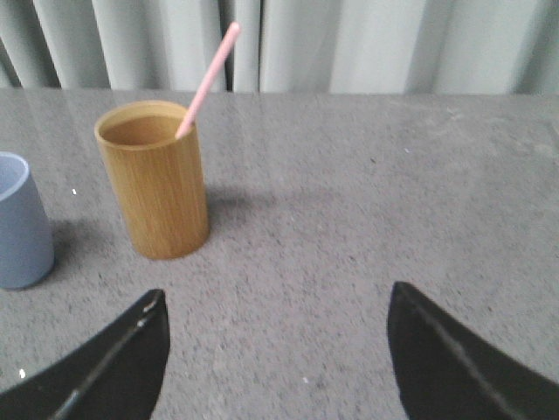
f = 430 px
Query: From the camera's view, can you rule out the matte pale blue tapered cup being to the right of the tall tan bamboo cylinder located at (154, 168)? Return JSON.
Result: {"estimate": "yes"}
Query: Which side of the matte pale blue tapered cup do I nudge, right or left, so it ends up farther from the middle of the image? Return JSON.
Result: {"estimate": "right"}
